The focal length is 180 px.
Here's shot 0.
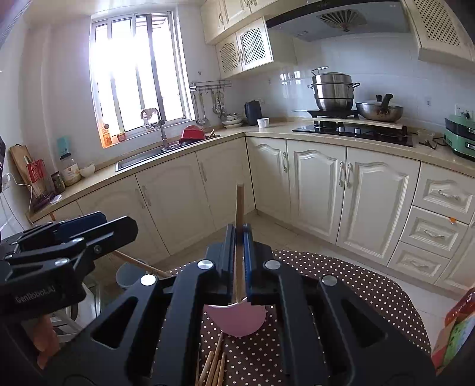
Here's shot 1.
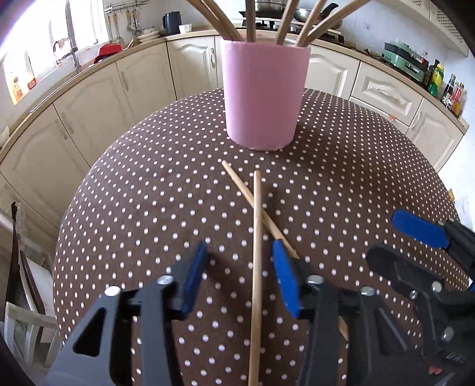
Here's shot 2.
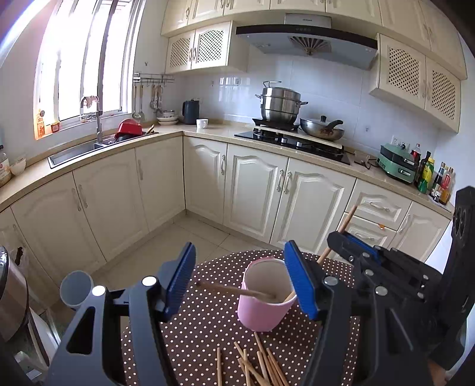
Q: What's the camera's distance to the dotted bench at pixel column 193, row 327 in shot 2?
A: 245 mm
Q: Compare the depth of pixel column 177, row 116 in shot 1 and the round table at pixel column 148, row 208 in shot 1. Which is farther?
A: Pixel column 177, row 116 in shot 1
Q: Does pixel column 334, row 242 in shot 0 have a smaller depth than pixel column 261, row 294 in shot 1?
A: No
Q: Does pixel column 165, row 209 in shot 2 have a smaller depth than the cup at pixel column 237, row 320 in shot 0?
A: No
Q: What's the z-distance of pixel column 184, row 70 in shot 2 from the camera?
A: 1358 mm
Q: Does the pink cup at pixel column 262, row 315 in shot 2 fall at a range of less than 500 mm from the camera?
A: Yes
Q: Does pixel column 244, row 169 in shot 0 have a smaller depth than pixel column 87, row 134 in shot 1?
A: No
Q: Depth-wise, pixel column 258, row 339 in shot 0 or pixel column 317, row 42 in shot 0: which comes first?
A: Pixel column 258, row 339 in shot 0
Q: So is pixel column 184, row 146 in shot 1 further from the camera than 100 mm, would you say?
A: Yes
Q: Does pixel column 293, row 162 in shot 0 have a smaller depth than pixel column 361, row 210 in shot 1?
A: No
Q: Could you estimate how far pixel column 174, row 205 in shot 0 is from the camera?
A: 1198 mm
